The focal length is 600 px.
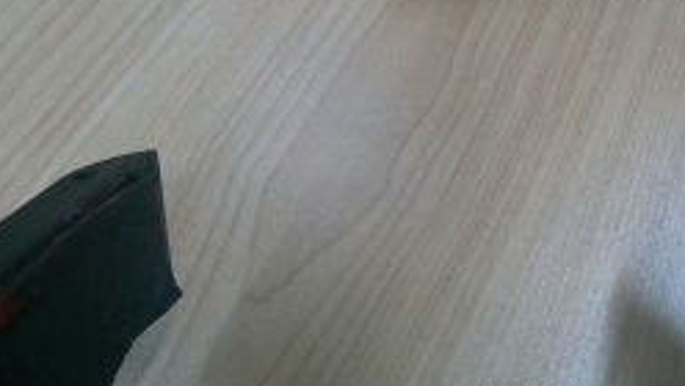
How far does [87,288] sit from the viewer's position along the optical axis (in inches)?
2.84

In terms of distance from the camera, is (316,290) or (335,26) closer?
(316,290)

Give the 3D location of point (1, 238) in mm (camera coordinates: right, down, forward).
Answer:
(-35, 5, 66)

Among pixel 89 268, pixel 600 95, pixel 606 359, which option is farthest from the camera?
pixel 600 95

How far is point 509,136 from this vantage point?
122mm

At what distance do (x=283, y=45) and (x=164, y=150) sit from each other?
3.6 cm

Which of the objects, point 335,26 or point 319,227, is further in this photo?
point 335,26

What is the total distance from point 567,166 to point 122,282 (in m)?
0.08

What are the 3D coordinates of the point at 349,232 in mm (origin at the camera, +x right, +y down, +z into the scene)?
(2, 8, 117)

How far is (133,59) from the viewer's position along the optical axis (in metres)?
0.14

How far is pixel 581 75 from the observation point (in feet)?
0.42

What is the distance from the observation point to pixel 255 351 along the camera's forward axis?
110mm

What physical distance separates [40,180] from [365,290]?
0.238 ft

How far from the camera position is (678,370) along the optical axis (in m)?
0.10

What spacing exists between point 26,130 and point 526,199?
10.8 centimetres

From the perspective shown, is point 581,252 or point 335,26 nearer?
point 581,252

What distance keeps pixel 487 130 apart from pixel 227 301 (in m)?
0.06

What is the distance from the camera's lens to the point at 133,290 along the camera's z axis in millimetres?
82

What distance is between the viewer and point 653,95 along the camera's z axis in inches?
4.82

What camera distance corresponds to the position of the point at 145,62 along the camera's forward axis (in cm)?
14.2

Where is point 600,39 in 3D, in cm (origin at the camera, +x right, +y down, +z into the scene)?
(5.9, -3.5, 13.0)

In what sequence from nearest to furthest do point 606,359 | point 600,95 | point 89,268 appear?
point 89,268 < point 606,359 < point 600,95

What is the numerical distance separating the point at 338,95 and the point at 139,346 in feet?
0.21
